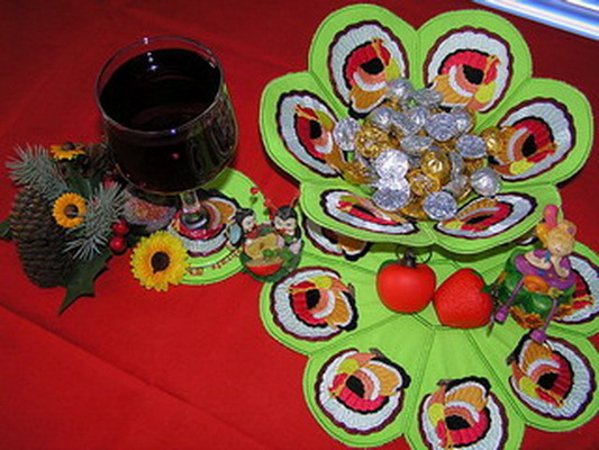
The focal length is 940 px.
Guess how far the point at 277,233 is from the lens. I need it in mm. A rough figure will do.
673
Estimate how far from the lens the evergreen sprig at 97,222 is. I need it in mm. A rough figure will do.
667
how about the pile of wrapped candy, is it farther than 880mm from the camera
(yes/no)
no
